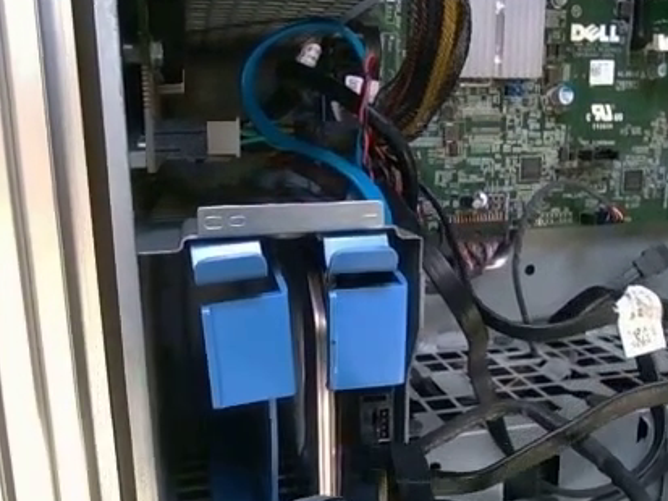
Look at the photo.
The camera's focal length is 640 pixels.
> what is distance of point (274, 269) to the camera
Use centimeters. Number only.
15.5
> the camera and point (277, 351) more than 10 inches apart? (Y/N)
N
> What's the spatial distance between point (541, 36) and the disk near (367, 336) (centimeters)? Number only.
19.4
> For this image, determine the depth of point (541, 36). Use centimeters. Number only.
28.9
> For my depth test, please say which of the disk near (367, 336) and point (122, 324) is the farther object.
disk near (367, 336)
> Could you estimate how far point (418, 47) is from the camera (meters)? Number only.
0.212
